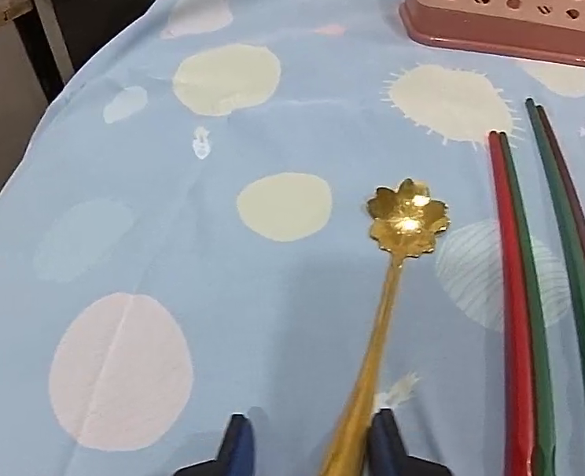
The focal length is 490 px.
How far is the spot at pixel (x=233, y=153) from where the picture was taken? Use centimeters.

Roughly 19.2 cm.

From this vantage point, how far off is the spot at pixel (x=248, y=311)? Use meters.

Close to 0.144 m.

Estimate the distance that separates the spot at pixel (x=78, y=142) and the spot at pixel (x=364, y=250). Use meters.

Straight line: 0.143 m.

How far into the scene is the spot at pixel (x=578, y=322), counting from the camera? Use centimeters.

The camera is 13.6 cm from the spot at pixel (x=578, y=322).

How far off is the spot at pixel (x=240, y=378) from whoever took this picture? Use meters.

Roughly 0.130 m from the viewpoint.

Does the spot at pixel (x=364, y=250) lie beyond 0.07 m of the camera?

Yes.

